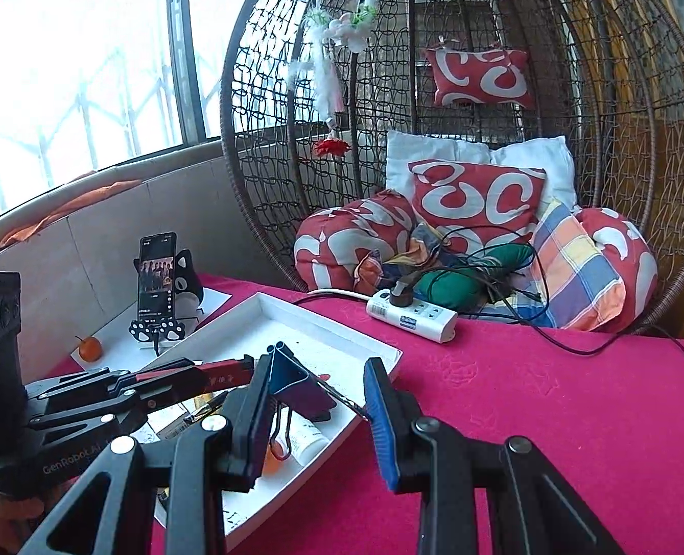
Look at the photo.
Question: Quick one: depth of the surface at [156, 74] in cm? Round it.
Answer: 67cm

Question: Can you measure the surface at [394, 88] to the surface at [156, 74] in cm? Round it.
Answer: 73cm

Question: Tell me if the surface at [131, 240] is nearer to the camera than 90cm.
Answer: yes

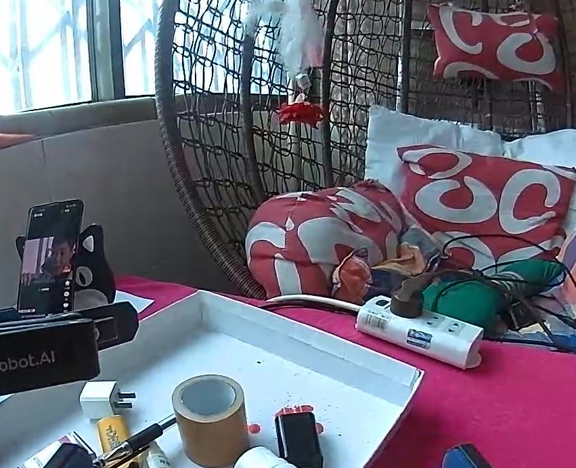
Question: Quick one: depth of the surface at [240, 125] in cm? Round it.
Answer: 74cm

Question: Can you measure the surface at [267, 274] to the surface at [315, 459] in cm? Round it.
Answer: 30cm

Question: Tell me if the surface at [315, 459] is nearer to the camera than 30cm.
Answer: yes

